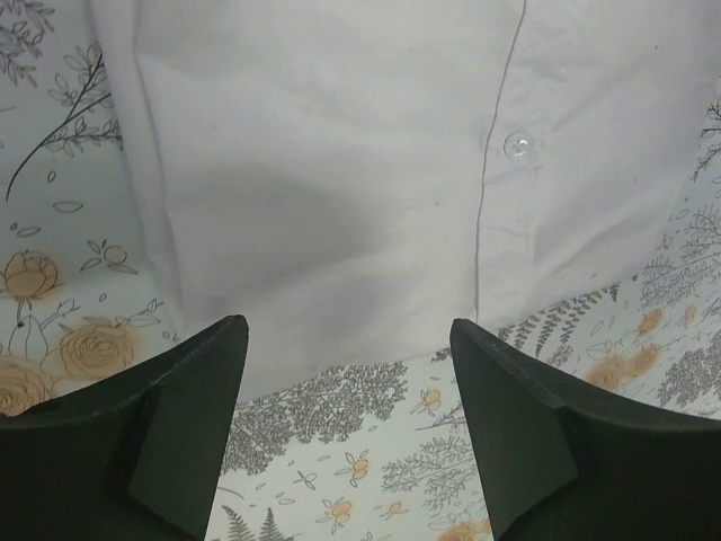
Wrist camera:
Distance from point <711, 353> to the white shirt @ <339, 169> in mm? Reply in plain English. Approximately 384 mm.
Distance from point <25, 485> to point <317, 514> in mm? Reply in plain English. Approximately 252 mm.
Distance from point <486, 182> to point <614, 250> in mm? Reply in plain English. Approximately 117 mm.
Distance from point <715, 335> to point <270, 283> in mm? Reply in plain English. Approximately 384 mm.
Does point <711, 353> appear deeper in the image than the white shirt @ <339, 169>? Yes.
